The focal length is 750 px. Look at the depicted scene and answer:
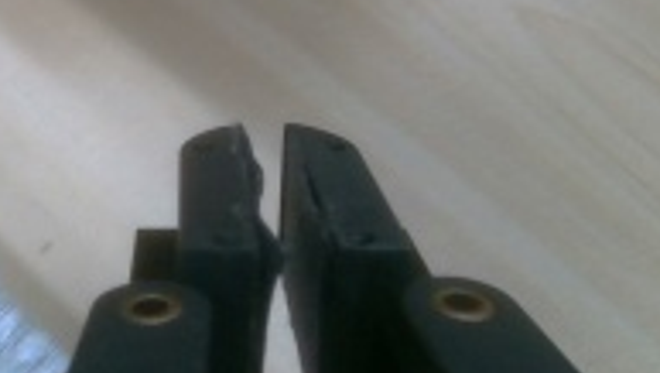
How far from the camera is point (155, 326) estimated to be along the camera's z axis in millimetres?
65

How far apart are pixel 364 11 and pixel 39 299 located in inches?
4.25

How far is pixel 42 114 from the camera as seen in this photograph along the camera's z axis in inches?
6.54

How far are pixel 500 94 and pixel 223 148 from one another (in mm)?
114

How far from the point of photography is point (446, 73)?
193mm

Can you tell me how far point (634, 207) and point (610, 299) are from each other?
2.5 centimetres

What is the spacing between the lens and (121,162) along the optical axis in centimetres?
16.6

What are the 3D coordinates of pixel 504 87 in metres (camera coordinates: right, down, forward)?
(0.042, -0.025, 0.195)

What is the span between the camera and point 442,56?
195 millimetres

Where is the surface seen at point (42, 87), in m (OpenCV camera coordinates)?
(-0.069, -0.024, 0.168)

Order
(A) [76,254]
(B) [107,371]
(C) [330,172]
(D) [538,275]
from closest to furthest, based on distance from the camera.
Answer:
(B) [107,371], (C) [330,172], (A) [76,254], (D) [538,275]

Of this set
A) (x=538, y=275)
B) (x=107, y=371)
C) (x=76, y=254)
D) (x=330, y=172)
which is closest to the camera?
(x=107, y=371)

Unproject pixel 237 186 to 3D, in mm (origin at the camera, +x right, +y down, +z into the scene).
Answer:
(-11, 0, 88)

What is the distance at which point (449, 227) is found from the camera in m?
0.178

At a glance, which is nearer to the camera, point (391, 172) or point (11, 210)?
point (11, 210)

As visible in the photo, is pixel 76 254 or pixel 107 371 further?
pixel 76 254

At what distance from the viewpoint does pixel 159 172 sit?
0.549 ft

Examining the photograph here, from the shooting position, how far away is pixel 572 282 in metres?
0.179

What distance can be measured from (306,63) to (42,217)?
74 millimetres

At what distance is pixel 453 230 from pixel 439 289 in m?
0.105

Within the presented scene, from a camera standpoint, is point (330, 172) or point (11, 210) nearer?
point (330, 172)

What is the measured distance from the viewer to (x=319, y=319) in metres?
0.080

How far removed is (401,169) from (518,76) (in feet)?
0.138
